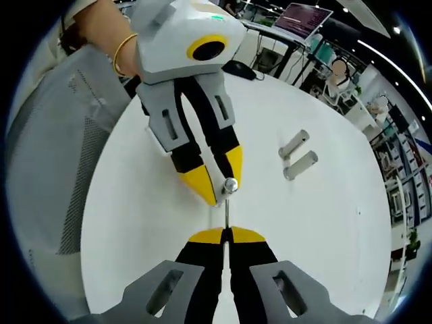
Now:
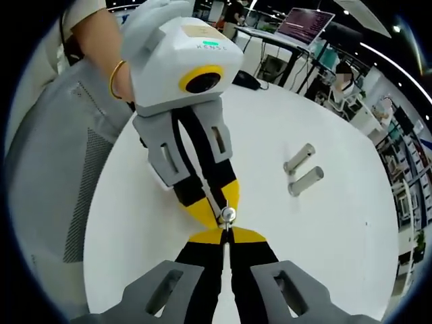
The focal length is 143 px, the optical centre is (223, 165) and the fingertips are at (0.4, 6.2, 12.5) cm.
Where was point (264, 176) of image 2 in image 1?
[260, 160]
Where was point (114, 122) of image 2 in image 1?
[111, 111]
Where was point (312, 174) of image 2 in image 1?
[306, 158]
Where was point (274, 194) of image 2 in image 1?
[270, 178]
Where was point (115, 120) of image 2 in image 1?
[112, 109]
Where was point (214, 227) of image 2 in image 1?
[213, 203]
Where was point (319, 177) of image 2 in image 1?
[314, 160]
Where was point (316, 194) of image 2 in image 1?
[311, 179]
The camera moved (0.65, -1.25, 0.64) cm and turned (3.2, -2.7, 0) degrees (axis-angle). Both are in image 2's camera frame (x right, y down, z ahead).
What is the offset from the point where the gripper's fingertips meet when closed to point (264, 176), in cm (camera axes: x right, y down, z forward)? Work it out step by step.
Match in image 1: (260, 160)
Lens distortion: small
With the camera's turn undone = (260, 160) rotated by (-3.2, 2.7, 0) degrees = (267, 168)
Parallax in y = 168 - 176 = -8 px, too small to triangulate
Estimated depth ~ 21.9 cm
Right of the camera ~ 6.5 cm
Down from the camera ~ 1.8 cm
Offset = (right, down, depth) - fingertips = (6.5, 1.8, 21.9) - (0.4, 6.2, 12.5) = (6.1, -4.4, 9.4) cm
Is that point where the fingertips would close? no
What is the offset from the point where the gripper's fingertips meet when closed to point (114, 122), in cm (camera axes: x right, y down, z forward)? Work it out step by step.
Match in image 1: (111, 111)
Lens distortion: too large to triangulate
Estimated depth ~ 20.2 cm
Right of the camera ~ -20.3 cm
Down from the camera ~ -8.0 cm
Offset = (right, down, depth) - fingertips = (-20.3, -8.0, 20.2) - (0.4, 6.2, 12.5) = (-20.7, -14.2, 7.7) cm
Is that point where the fingertips would close? no
